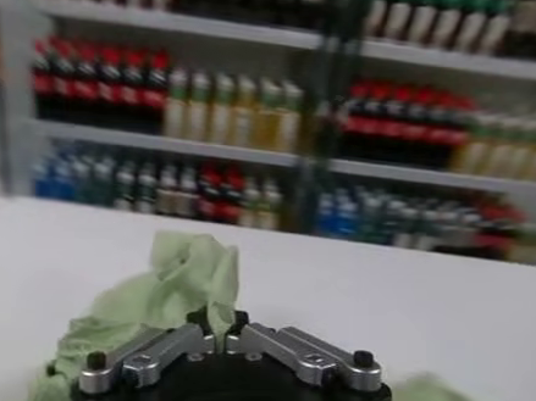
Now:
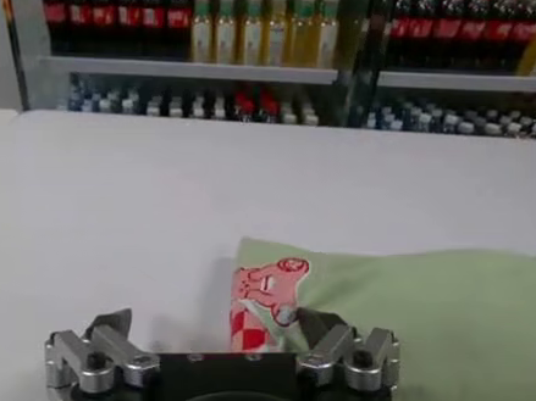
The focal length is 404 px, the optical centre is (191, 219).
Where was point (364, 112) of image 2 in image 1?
[321, 191]
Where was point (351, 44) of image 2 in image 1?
[310, 133]
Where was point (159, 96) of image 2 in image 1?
[131, 162]
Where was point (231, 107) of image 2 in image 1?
[199, 177]
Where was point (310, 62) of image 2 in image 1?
[273, 146]
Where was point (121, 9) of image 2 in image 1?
[102, 85]
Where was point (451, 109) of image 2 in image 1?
[396, 193]
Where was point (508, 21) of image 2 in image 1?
[441, 127]
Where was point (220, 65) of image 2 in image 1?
[191, 141]
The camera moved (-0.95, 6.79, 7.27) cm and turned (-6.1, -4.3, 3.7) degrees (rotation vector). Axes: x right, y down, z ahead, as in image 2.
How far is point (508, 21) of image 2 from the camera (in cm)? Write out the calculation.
In image 1: (441, 127)
Lens distortion: small
Without the rotation = (441, 127) rotated by (6.1, 4.3, -3.7) degrees = (486, 56)
Parallax in y = 56 - 21 = 35 px
Pixels from centre = 56 - 219 = -163 px
Depth = (focal length × move down - pixels from centre × move ahead) / parallax = (404 × 6.79 - (-163) × 7.27) / 35 = (2743.16 - (-1185.01)) / 35 = 3928.17 / 35 = 112.2 cm
